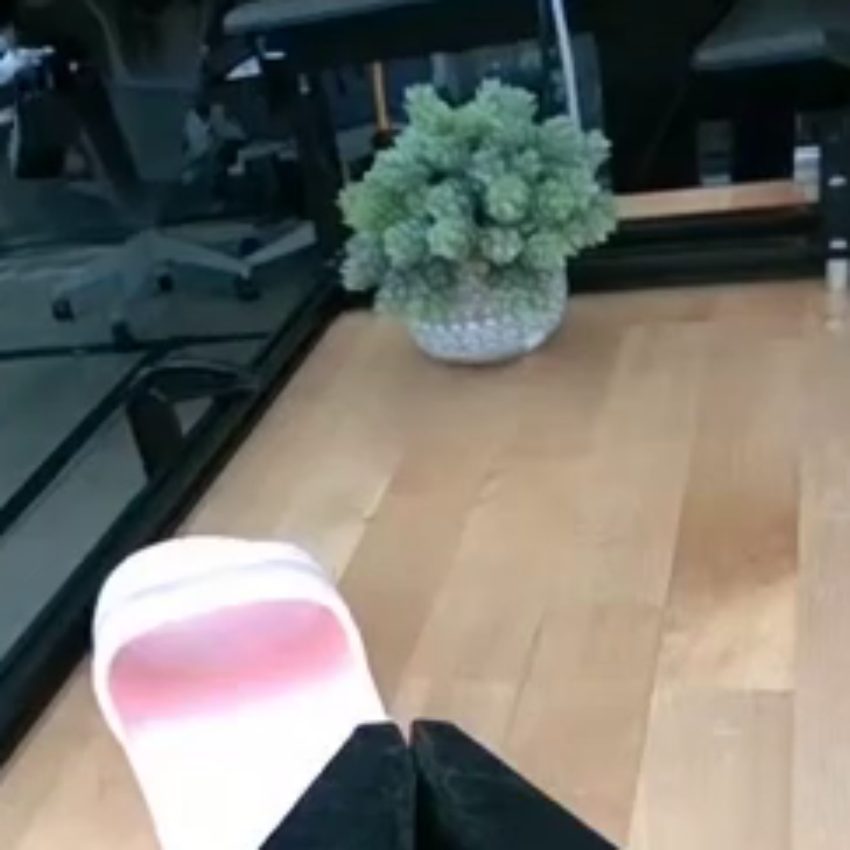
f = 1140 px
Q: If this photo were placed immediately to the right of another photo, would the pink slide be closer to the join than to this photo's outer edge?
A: Yes.
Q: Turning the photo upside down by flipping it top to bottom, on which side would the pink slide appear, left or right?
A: Left.
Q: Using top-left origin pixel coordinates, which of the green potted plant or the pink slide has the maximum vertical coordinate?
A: The pink slide.
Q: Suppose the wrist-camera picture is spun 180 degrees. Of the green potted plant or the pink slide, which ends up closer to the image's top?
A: The pink slide.
